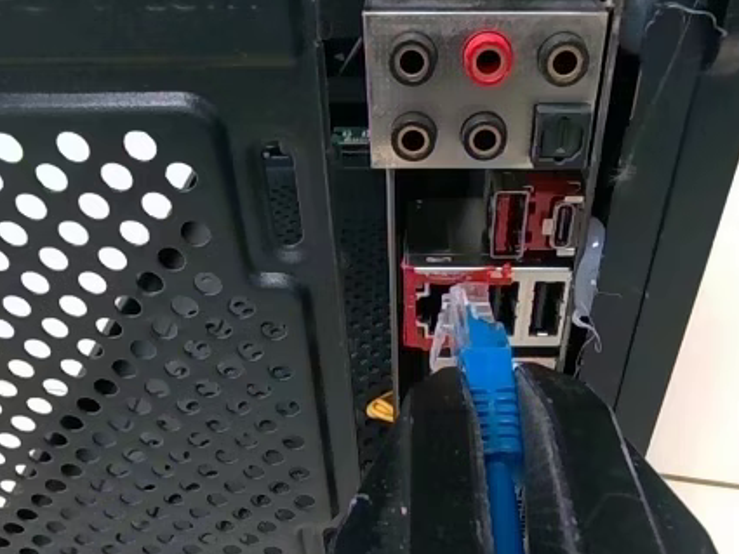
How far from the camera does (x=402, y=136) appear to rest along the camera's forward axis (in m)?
0.115

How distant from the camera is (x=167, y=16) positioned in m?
0.107

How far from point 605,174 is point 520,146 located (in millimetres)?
16

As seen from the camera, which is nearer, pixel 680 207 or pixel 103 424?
pixel 680 207

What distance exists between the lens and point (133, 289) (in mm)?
135

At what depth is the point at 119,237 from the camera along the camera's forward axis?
0.420 ft

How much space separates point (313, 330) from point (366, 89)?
49 millimetres

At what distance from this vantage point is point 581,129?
0.372ft

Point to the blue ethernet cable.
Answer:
(494, 433)

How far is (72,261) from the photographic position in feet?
0.429

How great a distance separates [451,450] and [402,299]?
0.223 ft

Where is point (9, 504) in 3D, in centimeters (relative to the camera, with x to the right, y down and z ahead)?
(-8.8, 5.6, 16.9)

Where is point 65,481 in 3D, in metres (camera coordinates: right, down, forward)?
(-0.072, 0.049, 0.165)

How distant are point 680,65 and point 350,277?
7.0 cm

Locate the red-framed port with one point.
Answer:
(432,313)

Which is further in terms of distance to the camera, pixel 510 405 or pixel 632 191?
pixel 632 191

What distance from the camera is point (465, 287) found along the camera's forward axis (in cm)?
13.2

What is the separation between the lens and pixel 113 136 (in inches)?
4.60

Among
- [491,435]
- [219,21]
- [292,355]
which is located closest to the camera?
[491,435]
